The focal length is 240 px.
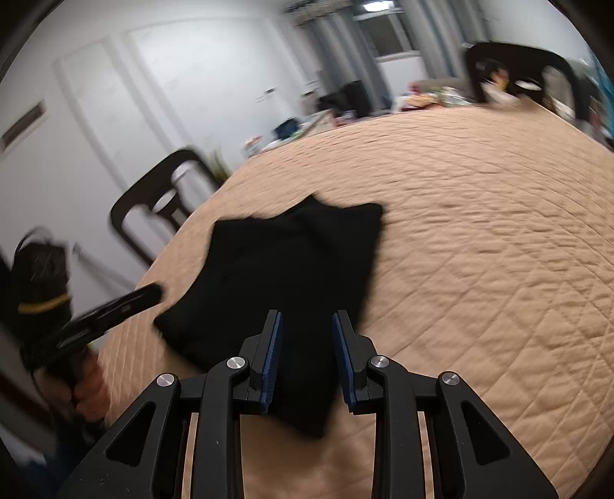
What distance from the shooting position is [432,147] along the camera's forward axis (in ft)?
0.919

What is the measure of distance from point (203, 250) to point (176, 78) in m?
1.895

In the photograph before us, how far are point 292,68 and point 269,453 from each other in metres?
3.816

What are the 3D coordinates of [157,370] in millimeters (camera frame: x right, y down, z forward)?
(-162, 123, 204)

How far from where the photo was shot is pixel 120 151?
101.5 centimetres

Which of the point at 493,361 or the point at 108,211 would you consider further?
the point at 108,211

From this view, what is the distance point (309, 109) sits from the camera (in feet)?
9.456

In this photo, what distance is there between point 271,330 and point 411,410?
0.206 feet

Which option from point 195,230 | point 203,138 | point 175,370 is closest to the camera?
point 175,370

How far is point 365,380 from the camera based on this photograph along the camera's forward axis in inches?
2.70

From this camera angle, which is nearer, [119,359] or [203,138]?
[119,359]

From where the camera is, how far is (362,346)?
0.083 m

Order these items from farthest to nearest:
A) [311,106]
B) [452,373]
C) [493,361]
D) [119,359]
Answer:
1. [311,106]
2. [119,359]
3. [493,361]
4. [452,373]

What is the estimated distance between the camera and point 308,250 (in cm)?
21.6

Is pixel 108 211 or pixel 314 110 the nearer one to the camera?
pixel 108 211

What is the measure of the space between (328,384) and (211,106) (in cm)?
217.0

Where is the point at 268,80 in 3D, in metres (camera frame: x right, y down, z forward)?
(-0.429, -2.104, 2.187)

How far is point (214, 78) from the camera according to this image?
157.8 centimetres

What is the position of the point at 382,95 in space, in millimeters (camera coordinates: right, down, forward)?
(1308, -2734, 3109)

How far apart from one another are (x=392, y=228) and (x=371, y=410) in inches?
6.78

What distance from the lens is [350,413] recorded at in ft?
0.377

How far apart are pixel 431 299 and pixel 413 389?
9.5 centimetres

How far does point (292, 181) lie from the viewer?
38.7 centimetres
